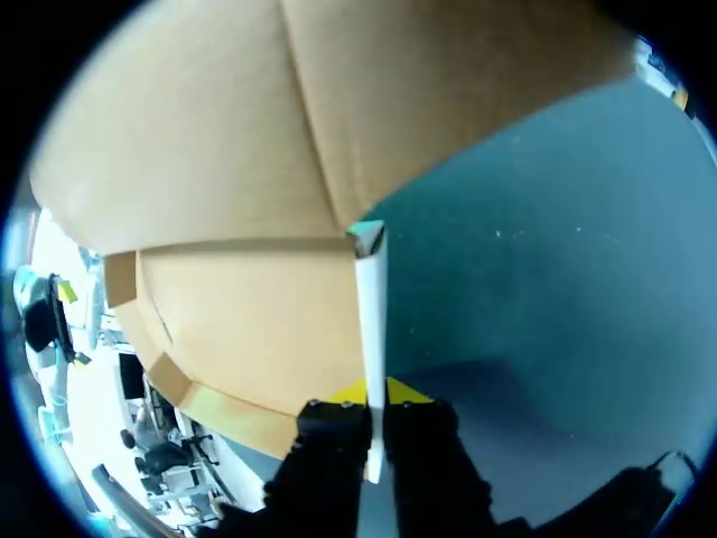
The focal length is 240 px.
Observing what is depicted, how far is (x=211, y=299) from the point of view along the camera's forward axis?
0.374 ft

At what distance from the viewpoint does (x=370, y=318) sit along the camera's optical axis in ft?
0.228

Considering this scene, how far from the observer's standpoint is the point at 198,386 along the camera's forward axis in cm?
16.3

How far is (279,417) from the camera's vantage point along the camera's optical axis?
0.494 ft

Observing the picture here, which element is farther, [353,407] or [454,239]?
[454,239]

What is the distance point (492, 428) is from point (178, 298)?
228mm

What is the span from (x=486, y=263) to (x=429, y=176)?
86mm

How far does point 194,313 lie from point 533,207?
0.243 metres

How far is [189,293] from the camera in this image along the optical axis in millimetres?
115

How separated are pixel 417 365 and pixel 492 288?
7.2 cm

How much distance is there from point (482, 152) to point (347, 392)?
192mm

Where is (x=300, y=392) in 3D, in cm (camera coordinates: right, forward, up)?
(-4.8, 13.6, -6.8)

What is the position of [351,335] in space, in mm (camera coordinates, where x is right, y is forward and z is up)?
(-11, 108, -22)

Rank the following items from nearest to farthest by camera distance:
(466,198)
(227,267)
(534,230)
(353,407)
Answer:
(353,407) → (227,267) → (534,230) → (466,198)

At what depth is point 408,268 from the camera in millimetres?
168

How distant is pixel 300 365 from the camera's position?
0.124m

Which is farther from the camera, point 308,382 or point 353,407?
point 308,382

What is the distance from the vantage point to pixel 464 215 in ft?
0.505

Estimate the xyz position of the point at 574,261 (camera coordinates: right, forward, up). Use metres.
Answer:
(0.130, 0.112, 0.017)

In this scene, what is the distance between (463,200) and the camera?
15.6 centimetres

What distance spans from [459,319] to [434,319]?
0.69 inches

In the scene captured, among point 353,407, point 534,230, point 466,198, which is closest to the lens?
point 353,407
